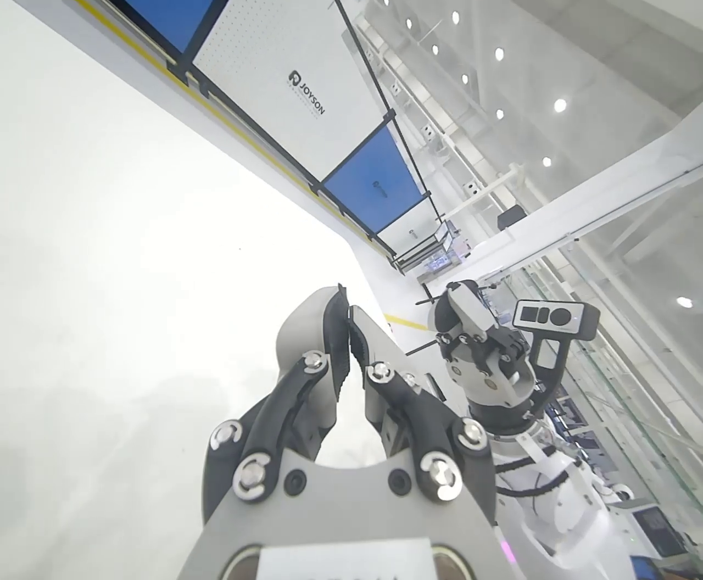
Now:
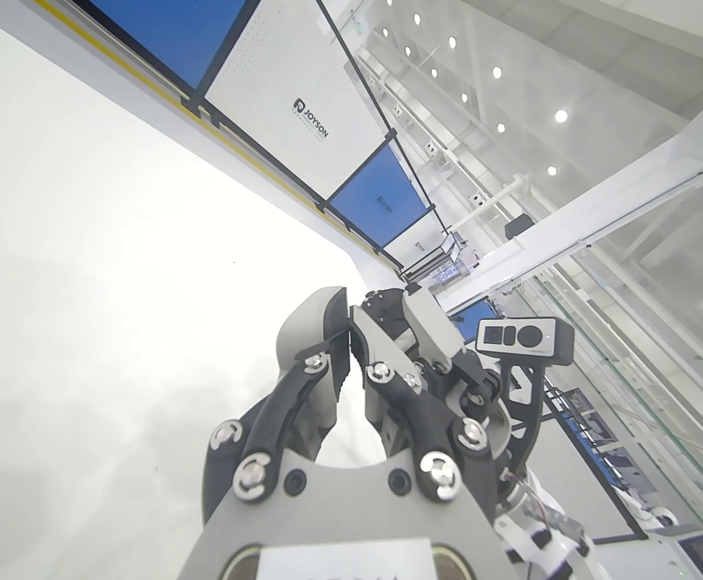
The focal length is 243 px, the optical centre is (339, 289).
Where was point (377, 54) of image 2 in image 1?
[376, 25]
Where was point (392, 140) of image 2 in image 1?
[390, 121]
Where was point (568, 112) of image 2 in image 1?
[567, 101]
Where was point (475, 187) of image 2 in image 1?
[471, 175]
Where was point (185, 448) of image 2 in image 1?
[183, 441]
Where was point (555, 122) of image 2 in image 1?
[554, 111]
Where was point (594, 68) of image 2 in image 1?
[597, 56]
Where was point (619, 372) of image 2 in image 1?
[595, 362]
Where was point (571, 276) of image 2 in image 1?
[557, 269]
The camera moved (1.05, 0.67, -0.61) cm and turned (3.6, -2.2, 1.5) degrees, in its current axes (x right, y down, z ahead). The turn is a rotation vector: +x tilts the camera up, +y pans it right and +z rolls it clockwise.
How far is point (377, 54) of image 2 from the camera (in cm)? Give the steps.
Same point in image 1: (376, 25)
Lens distortion: small
Corrected for the turn = (376, 25) rotated by (-3.6, 2.2, -1.5) degrees = (377, 54)
Shift in x = 377 - 377 = 0 px, too small to triangulate
Estimated depth ≈ 425.8 cm
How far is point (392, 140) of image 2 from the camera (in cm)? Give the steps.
Same point in image 1: (390, 121)
Lens distortion: small
Corrected for the turn = (390, 121) rotated by (-3.6, 2.2, -1.5) degrees = (393, 140)
Shift in x = 393 - 392 = 1 px, too small to triangulate
Estimated depth ≈ 184.1 cm
